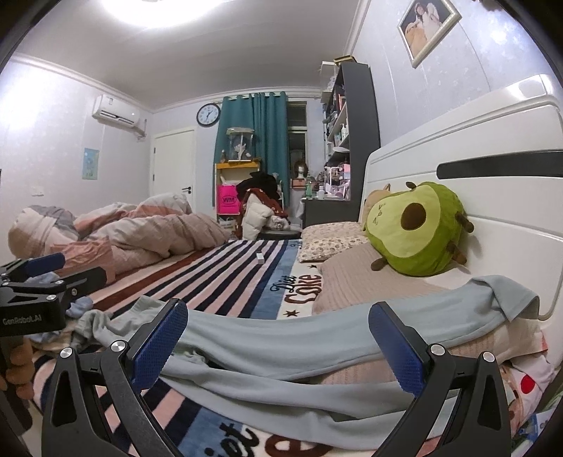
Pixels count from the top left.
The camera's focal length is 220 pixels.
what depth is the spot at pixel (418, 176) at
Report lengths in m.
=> That's 0.704 metres.
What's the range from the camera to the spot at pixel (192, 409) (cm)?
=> Its depth is about 21.8 centimetres.
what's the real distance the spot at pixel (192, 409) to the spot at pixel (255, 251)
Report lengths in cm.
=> That's roughly 95.8 centimetres.
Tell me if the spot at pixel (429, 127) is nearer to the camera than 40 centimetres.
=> no
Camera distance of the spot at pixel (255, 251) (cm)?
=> About 116.0 centimetres.
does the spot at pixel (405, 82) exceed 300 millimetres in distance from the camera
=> yes
